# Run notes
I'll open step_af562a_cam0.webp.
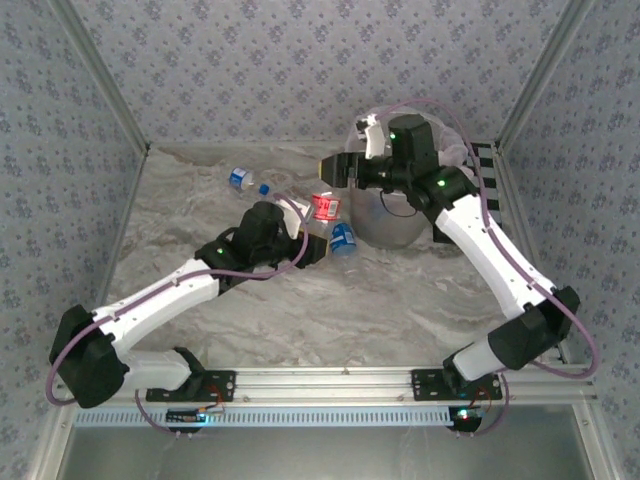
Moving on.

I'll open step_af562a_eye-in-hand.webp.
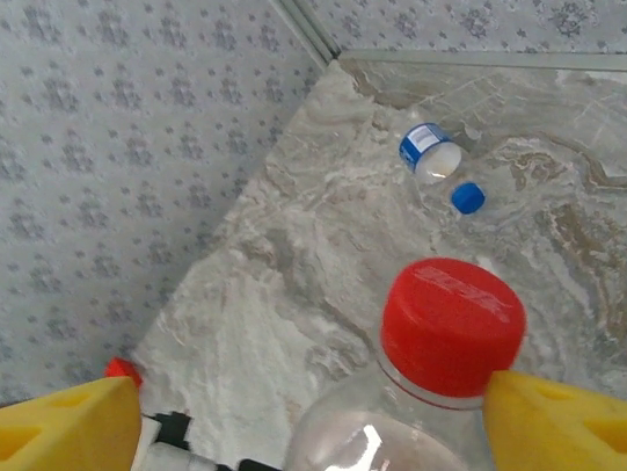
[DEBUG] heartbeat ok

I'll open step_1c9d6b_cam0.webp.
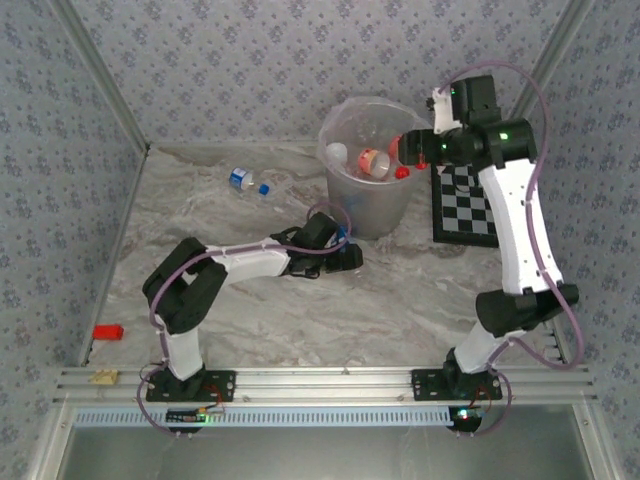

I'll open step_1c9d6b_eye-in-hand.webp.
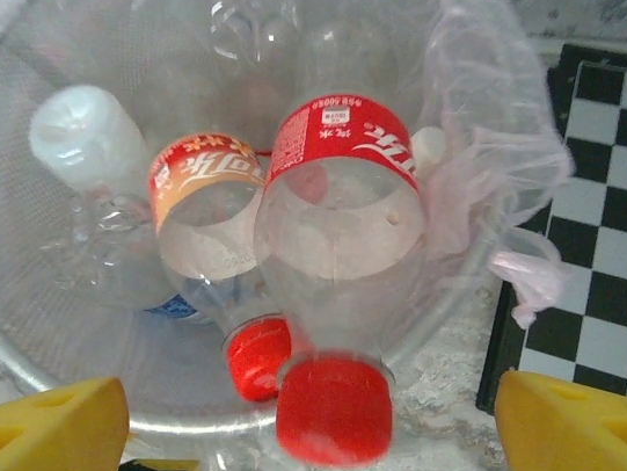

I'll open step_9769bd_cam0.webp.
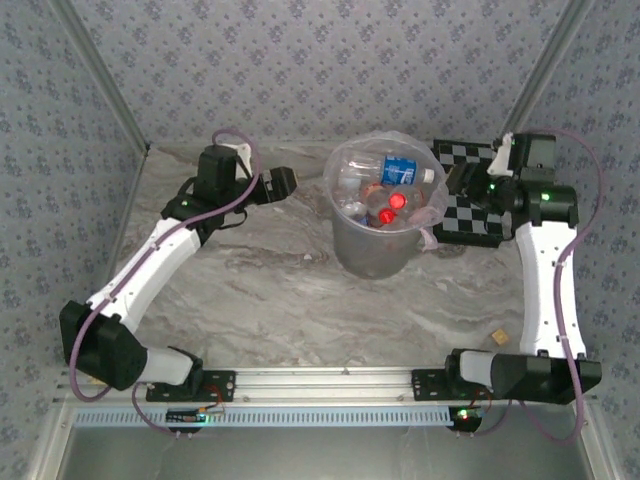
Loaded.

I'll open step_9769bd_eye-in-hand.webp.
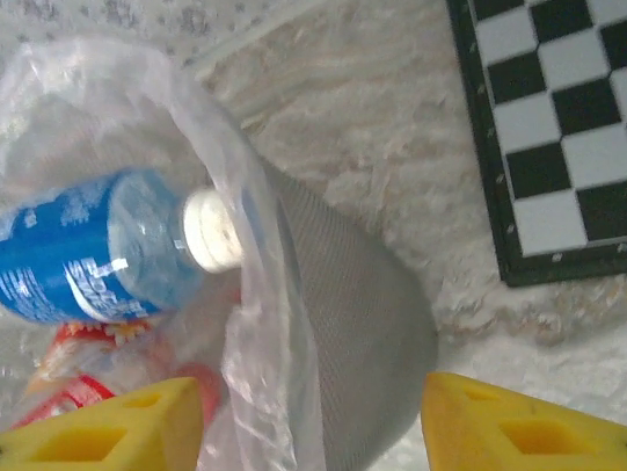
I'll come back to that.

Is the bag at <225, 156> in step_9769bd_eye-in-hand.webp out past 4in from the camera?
Yes.
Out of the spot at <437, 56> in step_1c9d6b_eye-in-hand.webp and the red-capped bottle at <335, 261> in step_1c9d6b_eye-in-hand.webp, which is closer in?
The red-capped bottle at <335, 261> in step_1c9d6b_eye-in-hand.webp.
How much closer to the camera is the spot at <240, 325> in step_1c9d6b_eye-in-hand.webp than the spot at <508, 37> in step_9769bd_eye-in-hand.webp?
7.5in.
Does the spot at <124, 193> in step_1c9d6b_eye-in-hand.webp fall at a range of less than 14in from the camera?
Yes.
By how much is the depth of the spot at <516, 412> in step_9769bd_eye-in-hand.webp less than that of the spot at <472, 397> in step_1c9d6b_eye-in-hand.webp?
13.2in.
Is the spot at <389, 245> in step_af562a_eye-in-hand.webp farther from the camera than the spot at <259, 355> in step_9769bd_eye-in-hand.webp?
Yes.
